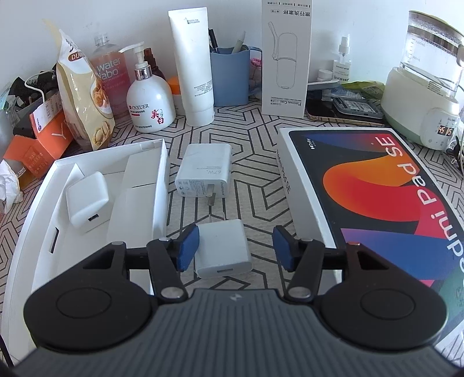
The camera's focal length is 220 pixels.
In terms of distance to the camera, between the white tray at x=73, y=248 and the white box at x=286, y=21 the larger belongs to the white box.
To grasp the small white charger at x=203, y=174, the gripper must open about 5.4 cm.
The camera sees the snack bag at x=84, y=98 at a depth of 22.2 cm.
Taking depth into account, the small white charger at x=203, y=174 and the snack bag at x=84, y=98 are 19.7 cm apart.
